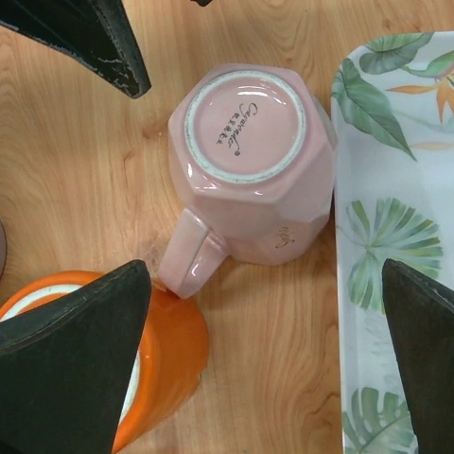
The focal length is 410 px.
If you listed the objects in the order a Hebrew reader scans a line, which comes last, the orange mug at (175,340) or the pink mug at (250,128)? the orange mug
Moving from the pink mug at (250,128) to the orange mug at (175,340), does the horizontal pixel coordinate increase? no
A curtain is raised over the photo from its bottom edge. Which of the orange mug at (175,340) or the pink mug at (250,128) gets covered first? the orange mug
Suppose the picture is drawn on a screen starting at its bottom row. Which shows up first, the orange mug at (175,340) or the pink mug at (250,128)? the orange mug
